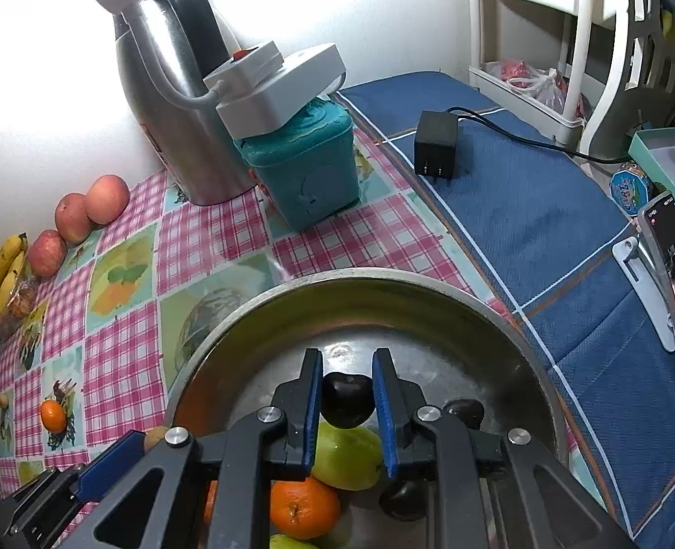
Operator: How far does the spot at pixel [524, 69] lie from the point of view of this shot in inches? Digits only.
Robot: 12.5
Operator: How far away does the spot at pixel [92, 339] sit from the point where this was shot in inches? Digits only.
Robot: 9.5
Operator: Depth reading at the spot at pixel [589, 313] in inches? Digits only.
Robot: 6.5
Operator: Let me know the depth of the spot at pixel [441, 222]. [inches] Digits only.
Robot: 9.1
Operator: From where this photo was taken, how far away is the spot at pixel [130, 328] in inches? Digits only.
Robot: 9.3
